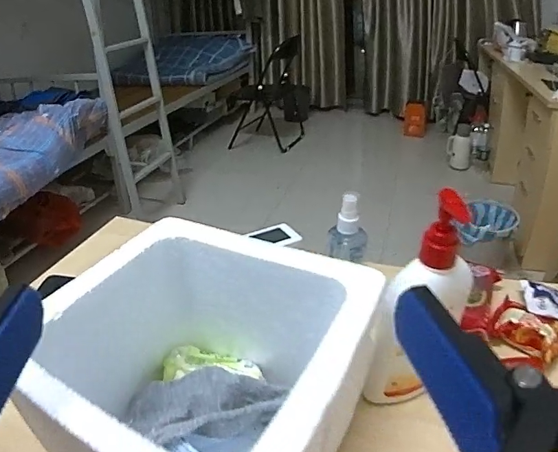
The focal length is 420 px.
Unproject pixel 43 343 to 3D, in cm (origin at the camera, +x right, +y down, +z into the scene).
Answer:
(-13.2, 7.3, 21.0)

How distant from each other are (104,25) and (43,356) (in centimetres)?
333.8

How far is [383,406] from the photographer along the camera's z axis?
34.4 centimetres

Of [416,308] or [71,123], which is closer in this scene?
[416,308]

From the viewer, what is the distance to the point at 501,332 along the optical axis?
379 millimetres

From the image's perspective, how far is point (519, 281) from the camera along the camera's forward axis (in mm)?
466

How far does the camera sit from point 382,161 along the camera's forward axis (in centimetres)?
265.5

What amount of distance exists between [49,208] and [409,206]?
1.762 metres

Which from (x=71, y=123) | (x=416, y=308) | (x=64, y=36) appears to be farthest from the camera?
(x=64, y=36)

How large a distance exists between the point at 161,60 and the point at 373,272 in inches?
127.01

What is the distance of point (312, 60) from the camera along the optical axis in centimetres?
343.6

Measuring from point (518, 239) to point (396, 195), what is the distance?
0.767 meters

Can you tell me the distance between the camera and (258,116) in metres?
3.420

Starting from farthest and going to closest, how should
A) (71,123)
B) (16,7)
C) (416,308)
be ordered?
(16,7) → (71,123) → (416,308)

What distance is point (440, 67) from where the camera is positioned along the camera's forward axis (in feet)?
9.969

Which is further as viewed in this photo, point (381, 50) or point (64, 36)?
point (381, 50)

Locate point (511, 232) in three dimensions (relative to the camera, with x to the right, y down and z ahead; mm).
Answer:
(878, 54, 1416)

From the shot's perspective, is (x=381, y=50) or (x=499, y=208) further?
(x=381, y=50)

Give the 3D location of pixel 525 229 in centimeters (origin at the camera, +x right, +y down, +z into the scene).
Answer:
(107.1, 5.2, 160.4)

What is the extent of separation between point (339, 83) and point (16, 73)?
2576 millimetres

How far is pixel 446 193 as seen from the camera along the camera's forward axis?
0.856 ft

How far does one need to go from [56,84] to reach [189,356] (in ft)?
8.350

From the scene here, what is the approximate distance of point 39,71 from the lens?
2358 millimetres
